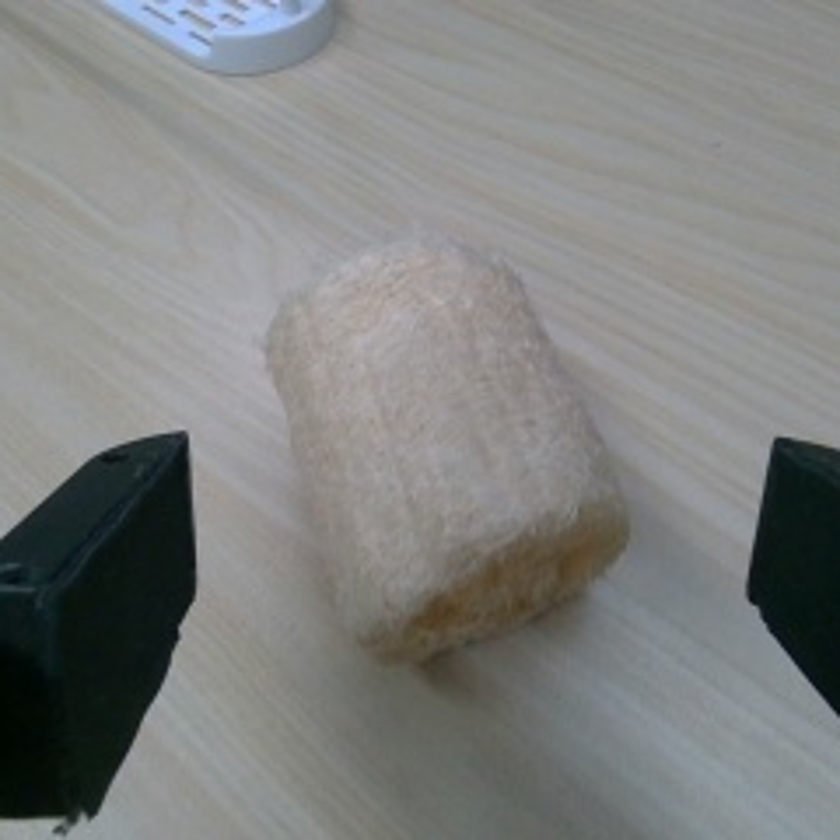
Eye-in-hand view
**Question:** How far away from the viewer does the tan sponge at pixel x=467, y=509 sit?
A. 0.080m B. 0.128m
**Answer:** B. 0.128m

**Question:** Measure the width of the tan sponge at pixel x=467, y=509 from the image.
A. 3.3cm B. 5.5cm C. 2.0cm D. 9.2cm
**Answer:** B. 5.5cm

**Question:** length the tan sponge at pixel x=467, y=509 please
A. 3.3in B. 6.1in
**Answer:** A. 3.3in

